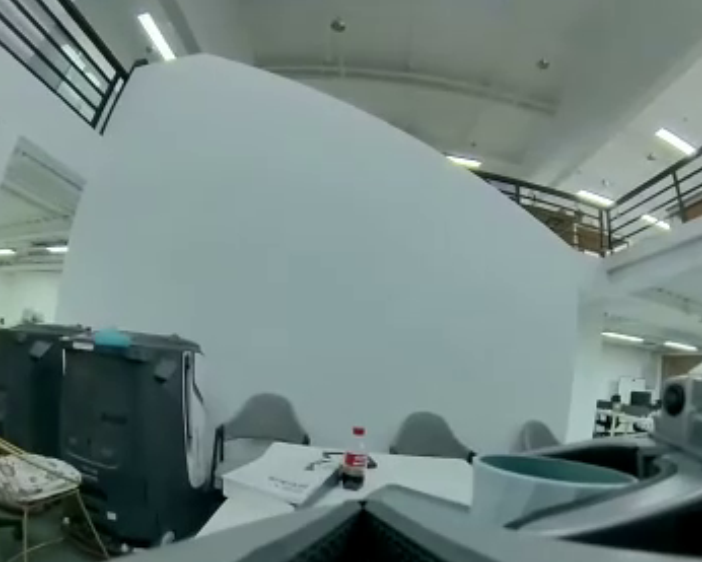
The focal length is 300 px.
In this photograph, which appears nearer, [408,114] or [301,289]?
[301,289]

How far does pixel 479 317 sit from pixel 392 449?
98.7 cm

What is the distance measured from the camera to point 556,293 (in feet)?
6.186

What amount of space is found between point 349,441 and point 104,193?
9.054 feet

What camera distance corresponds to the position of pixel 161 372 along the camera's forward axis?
3.860 feet

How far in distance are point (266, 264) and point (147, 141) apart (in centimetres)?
165.8

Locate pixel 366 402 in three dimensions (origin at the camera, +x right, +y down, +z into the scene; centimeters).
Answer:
(9.2, 73.0, 173.7)

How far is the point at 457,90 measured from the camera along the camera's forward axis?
504.8cm

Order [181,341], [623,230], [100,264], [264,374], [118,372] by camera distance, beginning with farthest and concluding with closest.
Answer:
[623,230] → [100,264] → [264,374] → [181,341] → [118,372]

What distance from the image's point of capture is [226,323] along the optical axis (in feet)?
6.173

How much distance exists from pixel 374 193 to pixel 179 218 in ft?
4.539

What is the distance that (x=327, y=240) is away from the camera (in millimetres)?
2002

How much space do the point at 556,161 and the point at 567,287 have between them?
4931 millimetres

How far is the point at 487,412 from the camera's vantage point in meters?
1.698

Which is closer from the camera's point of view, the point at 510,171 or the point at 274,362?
the point at 274,362

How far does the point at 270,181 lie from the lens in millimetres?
2130

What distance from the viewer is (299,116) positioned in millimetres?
2272

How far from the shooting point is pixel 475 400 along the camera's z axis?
5.646 ft

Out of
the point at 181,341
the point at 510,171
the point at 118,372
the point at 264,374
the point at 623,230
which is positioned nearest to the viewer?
the point at 118,372

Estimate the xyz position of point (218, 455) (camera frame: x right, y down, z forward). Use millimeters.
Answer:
(-715, 892, 1362)

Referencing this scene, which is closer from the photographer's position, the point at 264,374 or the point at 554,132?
the point at 264,374

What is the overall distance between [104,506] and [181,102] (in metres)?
2.965

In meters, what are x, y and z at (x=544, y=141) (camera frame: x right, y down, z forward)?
(3.636, -2.834, 5.274)
